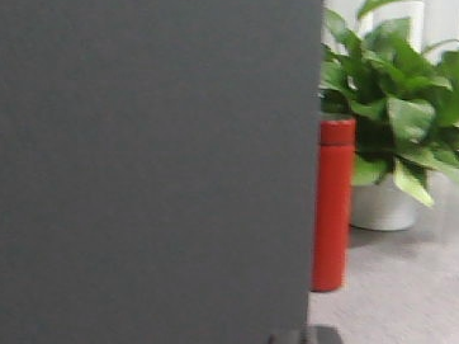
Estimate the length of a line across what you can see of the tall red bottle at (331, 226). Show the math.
Physical size: about 22.6 cm
Opposite edges: (328, 290), (338, 119)
Size in the image = sqrt((338 - 328)^2 + (290 - 119)^2) = 171 px
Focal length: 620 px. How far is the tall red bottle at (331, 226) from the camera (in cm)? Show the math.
Depth = focal length * physical size / size in the image = 620 * 22.6 / 171 = 81.9 cm
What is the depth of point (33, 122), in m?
0.279
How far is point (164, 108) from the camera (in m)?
0.309
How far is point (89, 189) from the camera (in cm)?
30.1
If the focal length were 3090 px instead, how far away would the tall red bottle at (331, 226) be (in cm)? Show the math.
Depth = focal length * physical size / size in the image = 3090 * 22.6 / 171 = 408.4 cm
